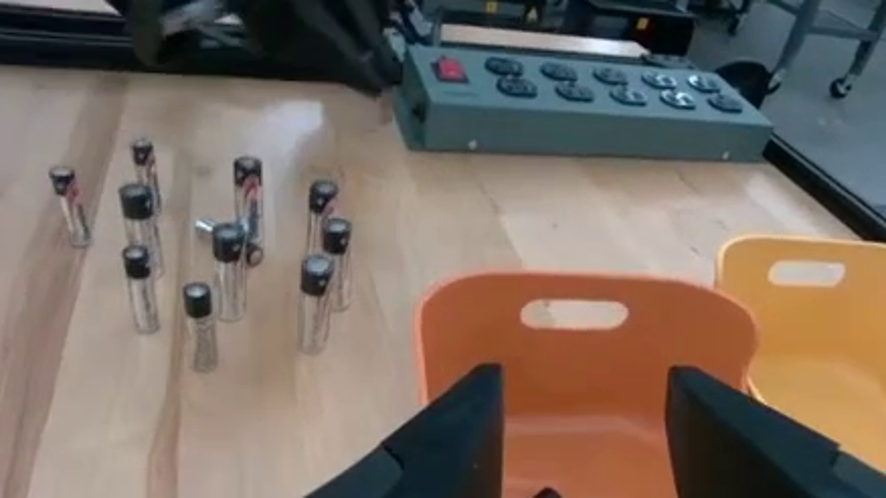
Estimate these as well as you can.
[request] Which way does the silver-and-black battery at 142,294 need to move relative to the camera to reach the grey power strip, farther or closer?
[A] farther
[B] closer
[reply] [A]
[request] in the image, relative to the grey power strip, is the silver-and-black battery left or right?
[A] right
[B] left
[reply] [B]
[request] Up or down in the image: which way must the grey power strip move to reach the orange bin at 583,371?
[A] up
[B] down
[reply] [B]
[request] To be placed on the silver-and-black battery, does the grey power strip have to go down or up in the frame?
[A] down
[B] up
[reply] [A]
[request] Where the silver-and-black battery is the reference, is the orange bin at 583,371 right or left of it in the photo?
[A] right
[B] left
[reply] [A]
